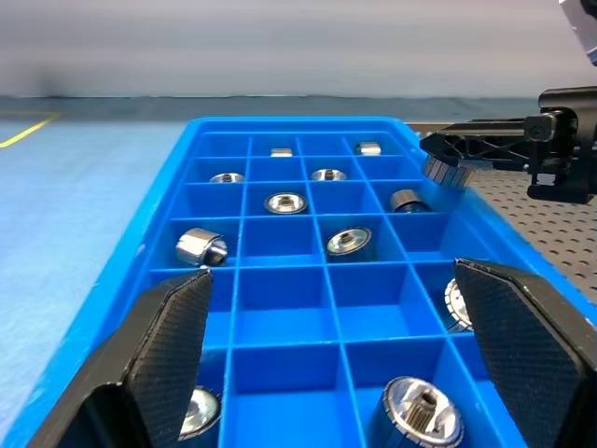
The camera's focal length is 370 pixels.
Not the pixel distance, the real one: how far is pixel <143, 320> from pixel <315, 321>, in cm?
17.2 centimeters.
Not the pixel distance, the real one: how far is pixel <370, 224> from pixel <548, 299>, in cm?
19.7 centimeters.
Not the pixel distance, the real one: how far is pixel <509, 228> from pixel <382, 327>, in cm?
9.9 centimeters.
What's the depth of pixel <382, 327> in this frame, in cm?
22.7 centimeters.
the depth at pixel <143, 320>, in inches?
2.8 inches.
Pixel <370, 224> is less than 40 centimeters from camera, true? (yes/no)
Yes.
